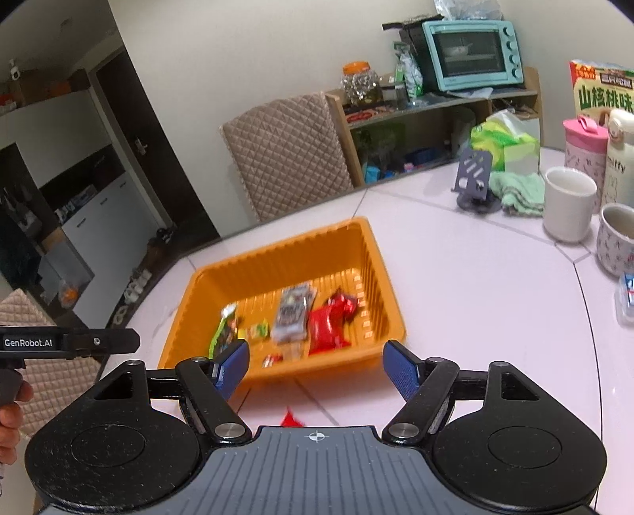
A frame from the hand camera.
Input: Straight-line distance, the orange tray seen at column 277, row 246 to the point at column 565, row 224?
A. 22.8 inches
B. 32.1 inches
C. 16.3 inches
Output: C. 16.3 inches
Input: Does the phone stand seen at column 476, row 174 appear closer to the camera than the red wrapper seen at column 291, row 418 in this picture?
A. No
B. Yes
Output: A. No
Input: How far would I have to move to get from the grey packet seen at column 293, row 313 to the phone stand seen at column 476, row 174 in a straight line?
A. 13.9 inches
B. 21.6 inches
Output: A. 13.9 inches
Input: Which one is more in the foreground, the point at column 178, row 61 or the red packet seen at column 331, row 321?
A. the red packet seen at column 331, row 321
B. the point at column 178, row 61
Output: A. the red packet seen at column 331, row 321
